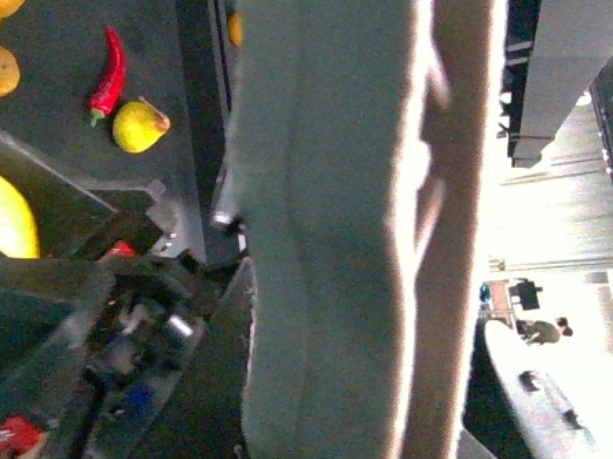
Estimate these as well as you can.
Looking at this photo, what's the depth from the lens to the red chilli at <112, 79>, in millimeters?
745
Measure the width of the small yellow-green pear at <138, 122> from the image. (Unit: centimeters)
7.2
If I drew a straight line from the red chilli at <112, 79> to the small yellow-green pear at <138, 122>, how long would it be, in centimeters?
6.9
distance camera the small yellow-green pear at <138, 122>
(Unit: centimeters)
74.8
